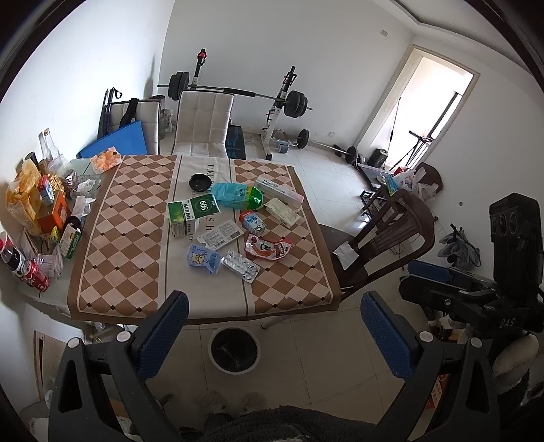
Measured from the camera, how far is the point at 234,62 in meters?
1.803

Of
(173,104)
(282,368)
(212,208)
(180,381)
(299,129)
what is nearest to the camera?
(212,208)

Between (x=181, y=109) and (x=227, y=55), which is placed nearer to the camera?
(x=181, y=109)

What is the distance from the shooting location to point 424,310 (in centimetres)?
169.7

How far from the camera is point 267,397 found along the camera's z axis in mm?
931

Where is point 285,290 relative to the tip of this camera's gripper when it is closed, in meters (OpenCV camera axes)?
(0.038, 0.148, 0.487)

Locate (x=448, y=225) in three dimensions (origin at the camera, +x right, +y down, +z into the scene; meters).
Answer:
(1.907, -0.058, 1.670)

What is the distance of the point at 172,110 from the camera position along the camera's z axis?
2106 millimetres

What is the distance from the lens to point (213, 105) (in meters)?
1.297

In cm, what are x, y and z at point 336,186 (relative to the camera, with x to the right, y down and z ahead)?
(82.7, -57.7, 258.2)

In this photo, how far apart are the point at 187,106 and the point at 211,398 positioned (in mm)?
1903

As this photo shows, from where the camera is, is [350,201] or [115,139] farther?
[350,201]

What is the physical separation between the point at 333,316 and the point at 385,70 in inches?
127.23

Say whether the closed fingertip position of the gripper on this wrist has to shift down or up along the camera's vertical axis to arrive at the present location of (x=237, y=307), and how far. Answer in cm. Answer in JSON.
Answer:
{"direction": "down", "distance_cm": 17.6}

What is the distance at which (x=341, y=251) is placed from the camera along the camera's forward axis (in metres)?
1.227

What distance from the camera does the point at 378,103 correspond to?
8.196 ft

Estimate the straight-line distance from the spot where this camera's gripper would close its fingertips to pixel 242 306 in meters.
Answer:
0.460

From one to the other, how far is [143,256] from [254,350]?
742mm

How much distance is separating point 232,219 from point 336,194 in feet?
6.558

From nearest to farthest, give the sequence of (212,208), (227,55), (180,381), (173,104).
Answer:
(212,208), (180,381), (227,55), (173,104)

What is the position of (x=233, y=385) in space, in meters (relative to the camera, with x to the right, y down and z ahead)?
(-0.228, 0.880, 0.934)

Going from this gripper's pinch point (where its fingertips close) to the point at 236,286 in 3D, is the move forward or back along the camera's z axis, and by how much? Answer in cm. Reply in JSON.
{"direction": "forward", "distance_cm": 44.9}

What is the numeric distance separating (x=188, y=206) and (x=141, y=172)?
358mm

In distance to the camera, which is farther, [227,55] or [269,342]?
[227,55]

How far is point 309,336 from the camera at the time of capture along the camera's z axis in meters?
1.254

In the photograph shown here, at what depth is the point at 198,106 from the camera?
1.267m

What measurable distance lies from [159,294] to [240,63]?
251.2cm
